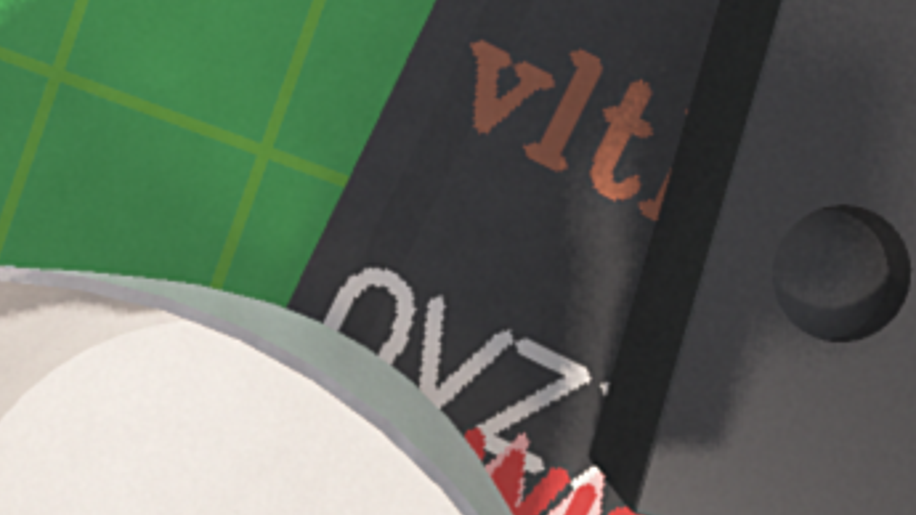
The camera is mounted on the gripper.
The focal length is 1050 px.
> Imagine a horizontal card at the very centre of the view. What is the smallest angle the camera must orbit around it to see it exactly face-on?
2 degrees.
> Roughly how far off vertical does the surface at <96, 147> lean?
90 degrees.
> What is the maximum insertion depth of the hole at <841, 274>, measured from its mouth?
8 mm.
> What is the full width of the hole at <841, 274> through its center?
20 mm.
